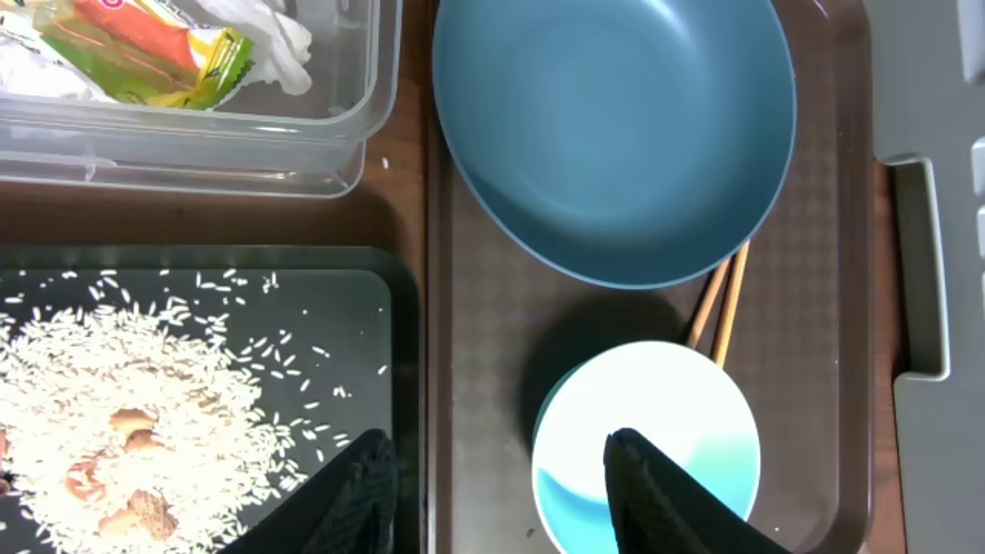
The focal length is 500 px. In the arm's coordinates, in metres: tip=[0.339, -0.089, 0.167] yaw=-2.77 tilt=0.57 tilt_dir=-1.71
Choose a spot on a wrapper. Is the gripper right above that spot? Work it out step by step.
Wrapper: at (146, 45)
Going straight down, the gripper lands at: (396, 354)
Offset right in the image ~ -0.096 m
Offset up in the image ~ 0.118 m
Image right, in the arm's axes = (cos(yaw), sin(yaw)) = (cos(-2.77), sin(-2.77)) = (-0.932, -0.363)
Image up, in the arm's axes = (-sin(yaw), cos(yaw)) = (0.363, -0.932)
Move = offset right * image right + offset up * image up = -0.096 * (-0.932, -0.363) + 0.118 * (0.363, -0.932) = (0.132, -0.075) m
New position = tip + move = (0.339, -0.089) + (0.132, -0.075) = (0.471, -0.164) m
Distance to move = sqrt(0.132**2 + (-0.075)**2) = 0.152 m
Lined up (within 0.02 m)? 0.152 >= 0.02, so no
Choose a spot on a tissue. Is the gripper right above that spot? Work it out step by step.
Tissue: at (285, 37)
Going straight down, the gripper lands at: (396, 354)
Offset right in the image ~ -0.052 m
Offset up in the image ~ 0.135 m
Image right, in the arm's axes = (cos(yaw), sin(yaw)) = (cos(-2.77), sin(-2.77)) = (-0.932, -0.363)
Image up, in the arm's axes = (-sin(yaw), cos(yaw)) = (0.363, -0.932)
Move = offset right * image right + offset up * image up = -0.052 * (-0.932, -0.363) + 0.135 * (0.363, -0.932) = (0.097, -0.107) m
New position = tip + move = (0.339, -0.089) + (0.097, -0.107) = (0.436, -0.196) m
Distance to move = sqrt(0.097**2 + (-0.107)**2) = 0.144 m
Lined up (within 0.02 m)? 0.144 >= 0.02, so no
